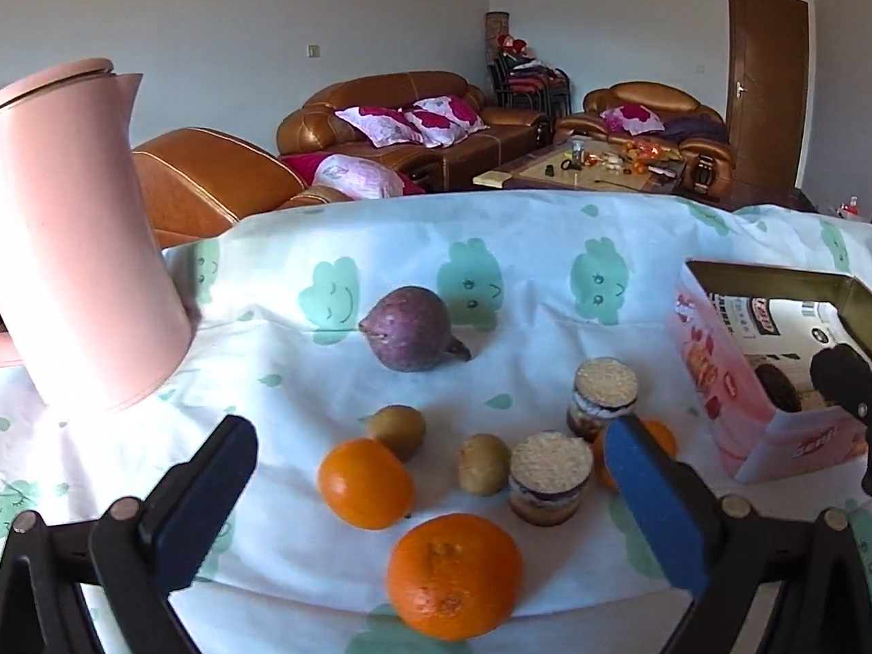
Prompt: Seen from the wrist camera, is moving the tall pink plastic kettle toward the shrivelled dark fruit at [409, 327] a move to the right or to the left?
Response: right

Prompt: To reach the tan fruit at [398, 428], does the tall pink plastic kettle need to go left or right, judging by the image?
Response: right

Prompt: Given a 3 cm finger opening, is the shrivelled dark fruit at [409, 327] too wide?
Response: Yes.

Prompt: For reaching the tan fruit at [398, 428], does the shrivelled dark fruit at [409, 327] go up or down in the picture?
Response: down

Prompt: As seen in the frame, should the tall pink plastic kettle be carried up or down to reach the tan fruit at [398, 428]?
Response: down

